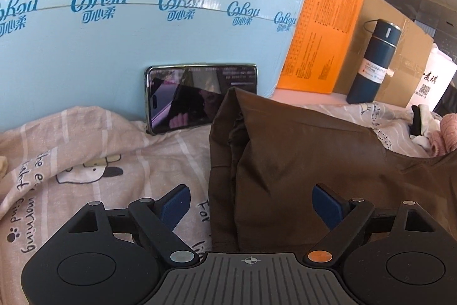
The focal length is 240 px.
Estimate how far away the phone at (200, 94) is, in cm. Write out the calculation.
True size: about 6.7 cm
Opposite edges: (200, 65), (202, 125)
Apparent size = sqrt((202 - 200)^2 + (125 - 65)^2) = 60 px
Distance from the camera = focal length * true size / apparent size = 240 * 6.7 / 60 = 26.8 cm
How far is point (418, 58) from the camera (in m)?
0.569
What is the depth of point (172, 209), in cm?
10.5
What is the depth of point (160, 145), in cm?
21.7
